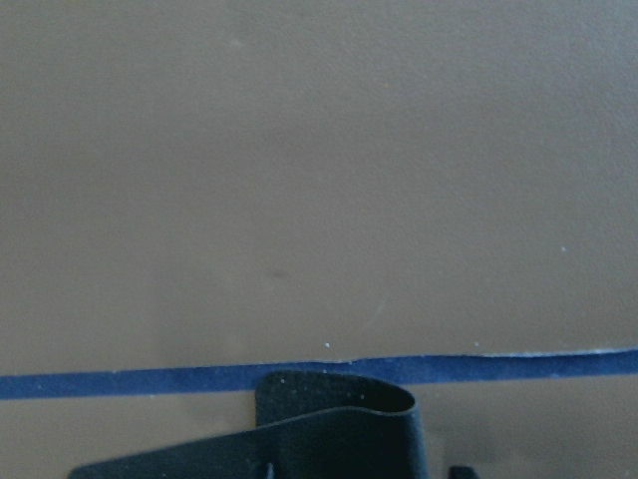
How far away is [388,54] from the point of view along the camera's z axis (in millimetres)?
137

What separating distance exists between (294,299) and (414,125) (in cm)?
6.9

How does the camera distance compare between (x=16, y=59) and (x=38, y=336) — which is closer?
(x=16, y=59)

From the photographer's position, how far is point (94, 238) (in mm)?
164

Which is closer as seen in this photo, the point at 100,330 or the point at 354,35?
the point at 354,35

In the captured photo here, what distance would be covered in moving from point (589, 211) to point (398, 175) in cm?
5.8

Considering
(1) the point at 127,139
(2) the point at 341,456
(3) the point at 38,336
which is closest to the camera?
(2) the point at 341,456

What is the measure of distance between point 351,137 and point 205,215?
55 millimetres

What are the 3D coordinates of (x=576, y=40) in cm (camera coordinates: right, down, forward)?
(7.2, -5.6, 12.9)

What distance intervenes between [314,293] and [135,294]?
6.5cm

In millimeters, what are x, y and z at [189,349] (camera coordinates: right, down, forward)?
(-47, 40, 166)

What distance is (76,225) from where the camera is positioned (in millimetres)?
164

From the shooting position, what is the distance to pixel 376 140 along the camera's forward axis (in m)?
0.143

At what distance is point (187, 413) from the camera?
17.0 centimetres

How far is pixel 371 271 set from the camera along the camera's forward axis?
0.496 ft

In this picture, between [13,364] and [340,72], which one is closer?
[340,72]

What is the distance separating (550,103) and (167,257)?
0.131m

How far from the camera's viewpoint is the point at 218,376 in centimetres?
16.5

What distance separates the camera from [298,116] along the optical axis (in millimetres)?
145

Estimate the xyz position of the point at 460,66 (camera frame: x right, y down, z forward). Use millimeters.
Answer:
(41, -50, 135)

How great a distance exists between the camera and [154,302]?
0.541 feet

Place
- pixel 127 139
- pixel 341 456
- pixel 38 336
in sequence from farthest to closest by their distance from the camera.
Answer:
pixel 38 336 → pixel 127 139 → pixel 341 456

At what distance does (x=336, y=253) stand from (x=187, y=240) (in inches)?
2.03
